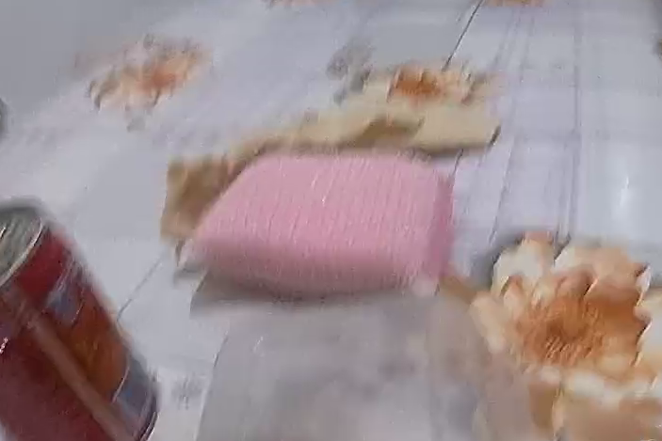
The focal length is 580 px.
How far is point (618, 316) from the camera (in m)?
0.212
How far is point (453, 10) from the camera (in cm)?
52.1
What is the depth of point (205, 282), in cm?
26.9
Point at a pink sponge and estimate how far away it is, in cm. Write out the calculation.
Location: (301, 224)
Opposite edges: (199, 227), (451, 222)
Size in the image = sqrt((451 - 199)^2 + (227 - 222)^2) = 252 px
Physical size ≈ 11.0 cm
Depth = focal length * physical size / size in the image = 580 * 11.0 / 252 = 25.3 cm
